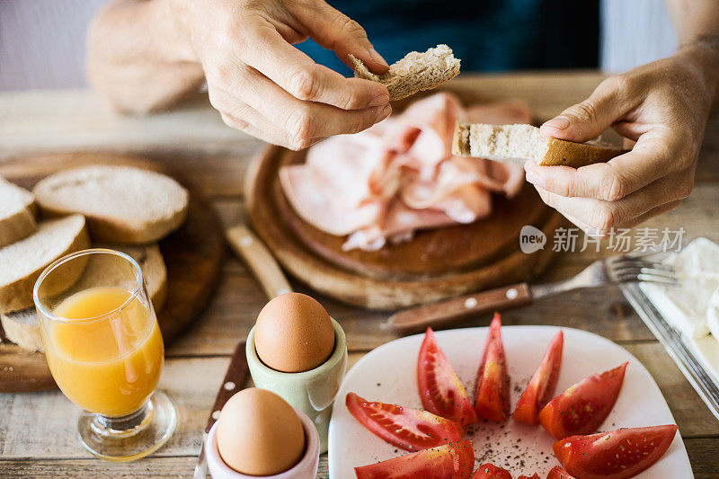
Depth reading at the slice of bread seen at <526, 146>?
53.4 cm

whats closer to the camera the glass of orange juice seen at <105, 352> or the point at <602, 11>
The glass of orange juice seen at <105, 352>

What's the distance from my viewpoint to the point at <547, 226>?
68.7 cm

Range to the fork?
62.5 cm

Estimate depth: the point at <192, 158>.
77.2 cm

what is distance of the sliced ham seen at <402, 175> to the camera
69.5 cm

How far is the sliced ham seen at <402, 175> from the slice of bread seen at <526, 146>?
17.4 cm

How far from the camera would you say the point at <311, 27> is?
55.4 cm

